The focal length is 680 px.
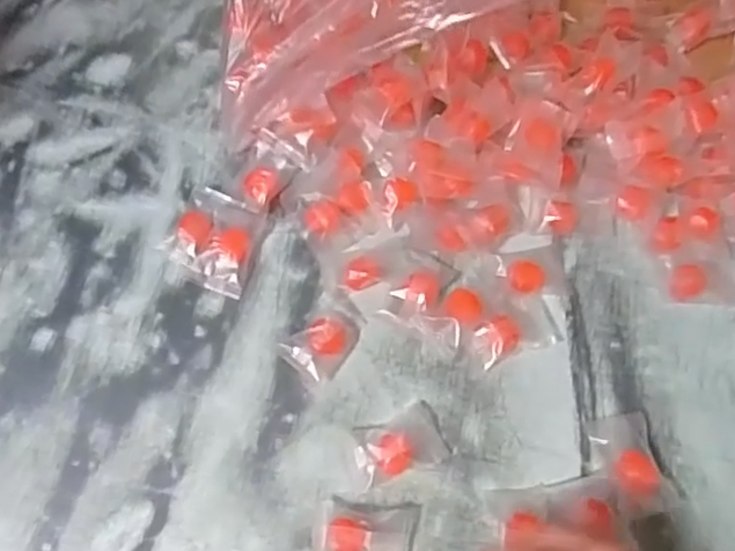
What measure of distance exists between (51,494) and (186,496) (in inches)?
2.82

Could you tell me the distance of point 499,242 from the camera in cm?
42.0

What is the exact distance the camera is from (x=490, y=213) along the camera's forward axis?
41.5cm

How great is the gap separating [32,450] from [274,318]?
0.148 meters

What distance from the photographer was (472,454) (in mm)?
372

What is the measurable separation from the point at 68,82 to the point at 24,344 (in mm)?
192

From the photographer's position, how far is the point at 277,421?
1.254 ft

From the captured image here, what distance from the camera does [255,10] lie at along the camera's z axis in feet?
1.328

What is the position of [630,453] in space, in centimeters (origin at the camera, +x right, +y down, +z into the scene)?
(13.9, 9.4, 35.4)

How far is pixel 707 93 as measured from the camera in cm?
43.0

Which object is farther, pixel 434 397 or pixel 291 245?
pixel 291 245

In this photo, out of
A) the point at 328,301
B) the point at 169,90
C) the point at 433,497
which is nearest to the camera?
the point at 433,497

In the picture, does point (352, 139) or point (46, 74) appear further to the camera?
point (46, 74)

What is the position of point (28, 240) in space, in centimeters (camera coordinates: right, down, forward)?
(-21.1, -2.2, 43.6)

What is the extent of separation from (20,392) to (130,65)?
0.236 metres

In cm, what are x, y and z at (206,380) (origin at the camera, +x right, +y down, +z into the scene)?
(-9.1, 6.0, 39.3)

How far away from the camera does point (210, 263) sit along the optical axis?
0.411 metres

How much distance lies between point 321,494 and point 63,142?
29.0 centimetres

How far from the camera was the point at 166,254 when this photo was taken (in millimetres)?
422

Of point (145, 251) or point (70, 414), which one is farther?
point (145, 251)

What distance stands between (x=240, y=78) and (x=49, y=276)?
167 millimetres

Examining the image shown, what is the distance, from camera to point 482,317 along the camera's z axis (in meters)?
0.389

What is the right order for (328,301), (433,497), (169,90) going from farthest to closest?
(169,90), (328,301), (433,497)
